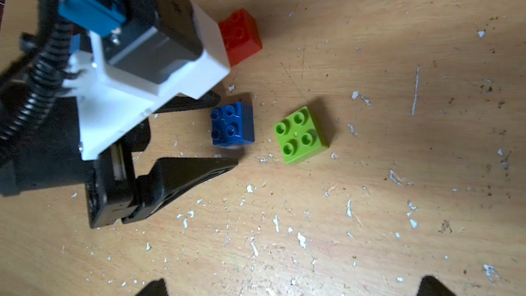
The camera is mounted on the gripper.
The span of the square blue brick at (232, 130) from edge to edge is 37mm.
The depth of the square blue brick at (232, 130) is 222mm.
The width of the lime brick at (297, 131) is 33mm.
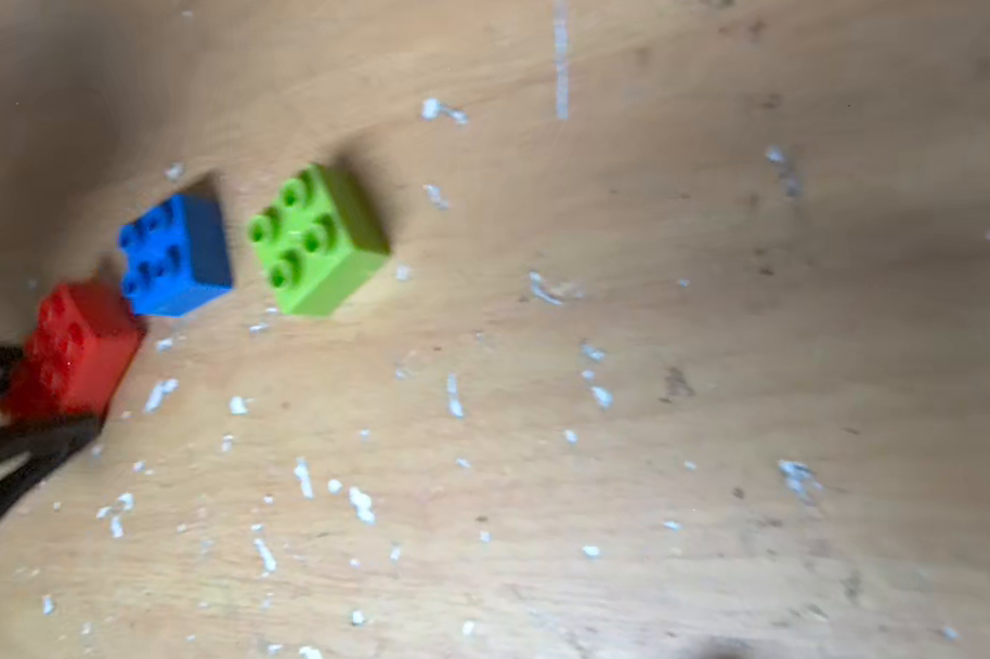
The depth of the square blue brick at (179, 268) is 248mm.
